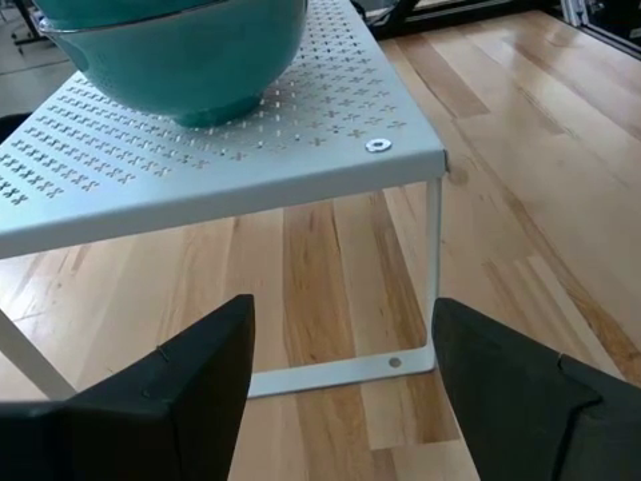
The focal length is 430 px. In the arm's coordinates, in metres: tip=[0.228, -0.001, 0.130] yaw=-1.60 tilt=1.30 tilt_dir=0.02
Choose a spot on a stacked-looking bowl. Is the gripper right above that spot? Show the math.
Stacked-looking bowl: pixel (183, 58)
Going straight down, the gripper lands: below the picture
Gap right in the picture ≈ -0.048 m
Gap up in the picture ≈ 0.086 m
Picture right, in the arm's axes = (cos(yaw), sin(yaw)) = (cos(-1.60), sin(-1.60)) = (-0.029, -1.000)
Picture up, in the arm's axes = (-sin(yaw), cos(yaw)) = (1.000, -0.029)
Move = gap right · picture right + gap up · picture up = -0.048 · (-0.029, -1.000) + 0.086 · (1.000, -0.029) = (0.087, 0.046) m
New position = tip + move = (0.228, -0.001) + (0.087, 0.046) = (0.315, 0.045) m
Length of the move = √(0.087² + 0.046²) = 0.098 m
Lined up (within 0.02 m)? 0.098 ≥ 0.02, so no
